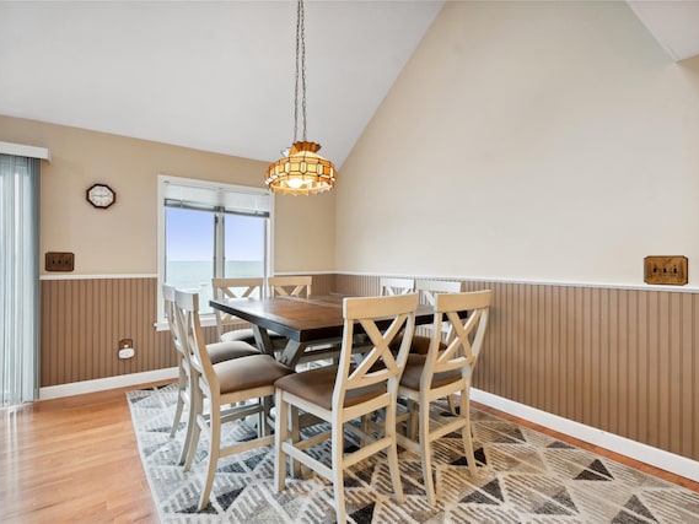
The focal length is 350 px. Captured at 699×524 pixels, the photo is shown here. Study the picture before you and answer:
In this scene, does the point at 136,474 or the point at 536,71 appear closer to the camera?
the point at 136,474

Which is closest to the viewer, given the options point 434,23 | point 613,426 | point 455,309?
point 455,309

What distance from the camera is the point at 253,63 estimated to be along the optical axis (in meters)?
3.16

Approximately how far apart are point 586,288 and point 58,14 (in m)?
3.98

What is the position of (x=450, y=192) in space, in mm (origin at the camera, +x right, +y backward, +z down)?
(917, -3206, -638)

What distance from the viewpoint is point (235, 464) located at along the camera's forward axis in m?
2.01

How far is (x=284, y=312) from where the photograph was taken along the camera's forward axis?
2185 millimetres

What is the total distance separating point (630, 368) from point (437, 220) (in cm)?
180

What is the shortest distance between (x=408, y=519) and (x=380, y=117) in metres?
3.72

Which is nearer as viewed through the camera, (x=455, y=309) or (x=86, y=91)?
(x=455, y=309)

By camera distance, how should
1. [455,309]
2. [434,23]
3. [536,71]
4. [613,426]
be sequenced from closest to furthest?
[455,309] < [613,426] < [536,71] < [434,23]

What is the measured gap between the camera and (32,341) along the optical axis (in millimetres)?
2822

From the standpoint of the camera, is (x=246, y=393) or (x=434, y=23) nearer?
(x=246, y=393)

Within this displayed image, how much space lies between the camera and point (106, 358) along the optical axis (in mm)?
3185

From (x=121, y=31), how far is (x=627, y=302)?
3.91 metres

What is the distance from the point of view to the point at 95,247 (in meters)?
3.15

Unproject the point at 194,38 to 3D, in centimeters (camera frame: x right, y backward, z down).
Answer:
(-124, -280, -179)

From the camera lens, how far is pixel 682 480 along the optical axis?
1890mm

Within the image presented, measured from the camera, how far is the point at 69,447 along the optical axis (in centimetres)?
219

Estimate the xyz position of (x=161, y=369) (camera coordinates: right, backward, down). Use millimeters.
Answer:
(-1856, -3459, 1067)

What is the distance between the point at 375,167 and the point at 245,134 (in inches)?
58.2

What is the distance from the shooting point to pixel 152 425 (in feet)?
8.14

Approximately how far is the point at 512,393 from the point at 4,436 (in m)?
3.58
